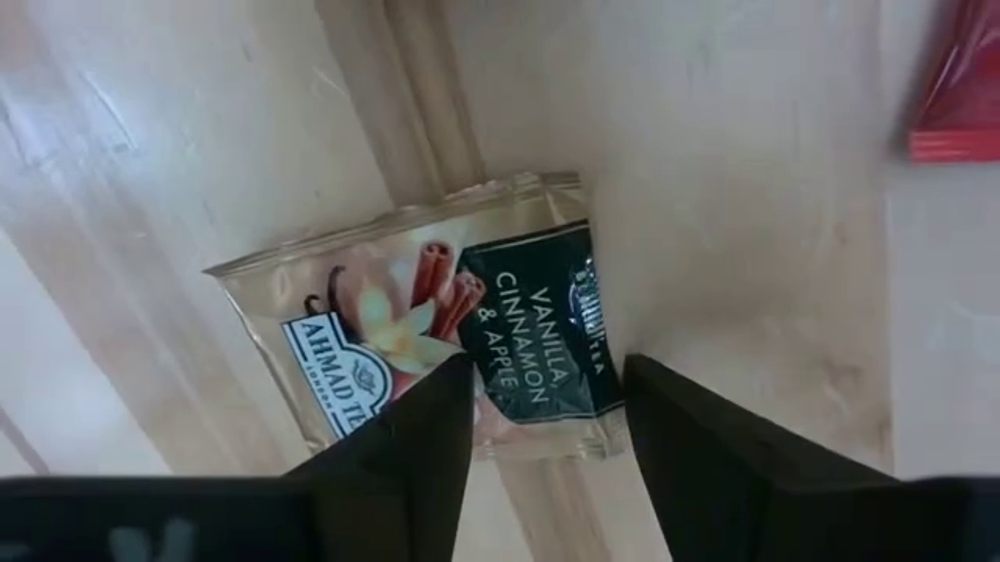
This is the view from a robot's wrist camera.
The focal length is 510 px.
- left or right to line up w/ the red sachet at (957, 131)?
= right
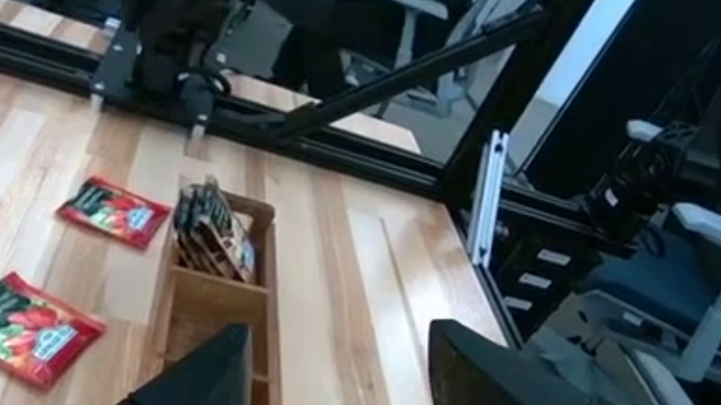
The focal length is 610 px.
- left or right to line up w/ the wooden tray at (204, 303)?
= left
